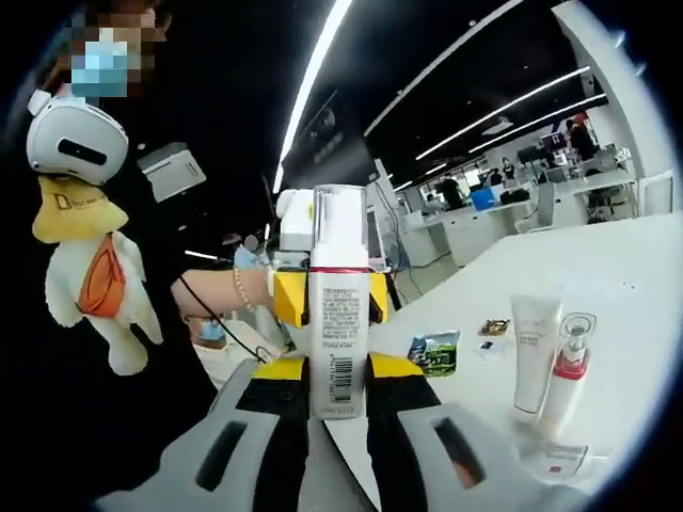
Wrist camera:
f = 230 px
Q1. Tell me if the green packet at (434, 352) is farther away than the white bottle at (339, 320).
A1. Yes

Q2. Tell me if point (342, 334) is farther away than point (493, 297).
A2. No

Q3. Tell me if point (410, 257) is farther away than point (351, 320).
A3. Yes

